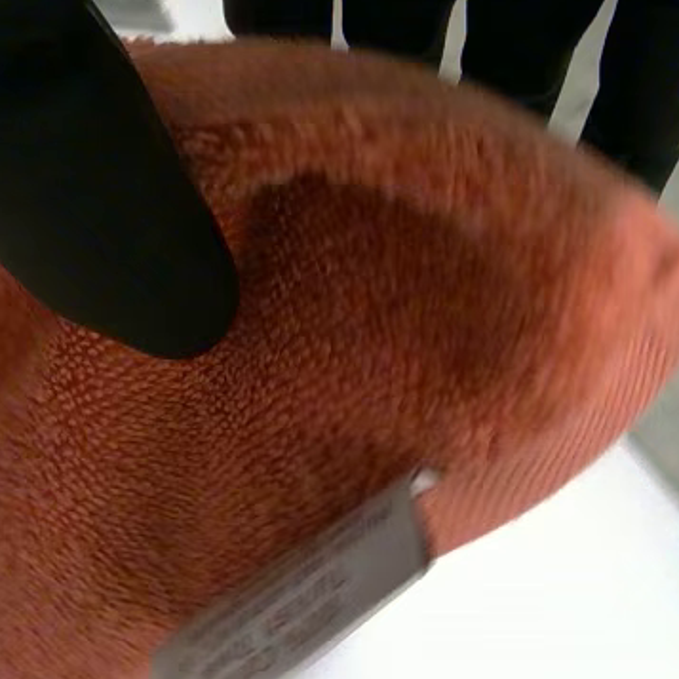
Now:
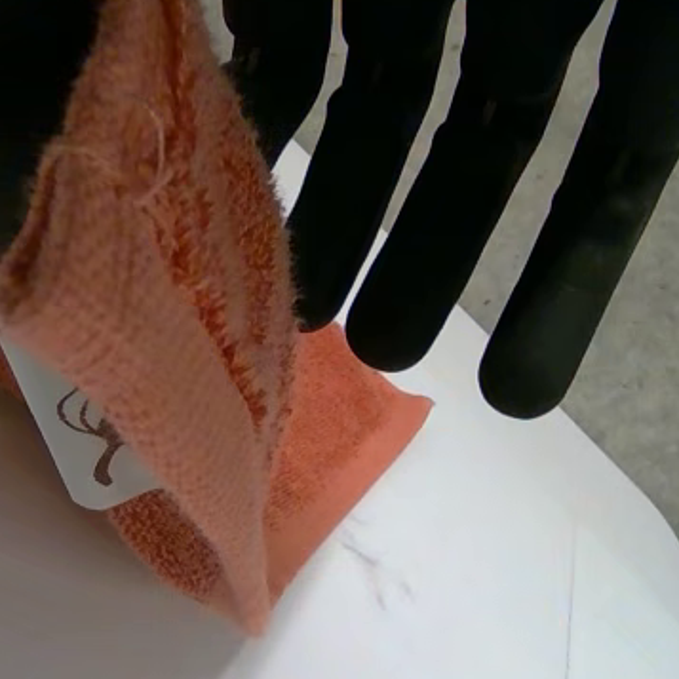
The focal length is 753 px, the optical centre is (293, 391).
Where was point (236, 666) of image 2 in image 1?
out of view
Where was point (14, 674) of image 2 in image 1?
out of view
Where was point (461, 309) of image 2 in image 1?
[669, 491]
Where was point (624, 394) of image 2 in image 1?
out of view
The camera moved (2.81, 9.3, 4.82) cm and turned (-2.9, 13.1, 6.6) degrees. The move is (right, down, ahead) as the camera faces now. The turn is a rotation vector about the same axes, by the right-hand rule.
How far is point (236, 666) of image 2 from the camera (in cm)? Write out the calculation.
Match in image 1: out of view, so can't triangulate
Depth by eye ≈ 21.7 cm
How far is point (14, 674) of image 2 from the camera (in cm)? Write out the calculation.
Match in image 1: out of view, so can't triangulate
Depth by eye ≈ 17.2 cm
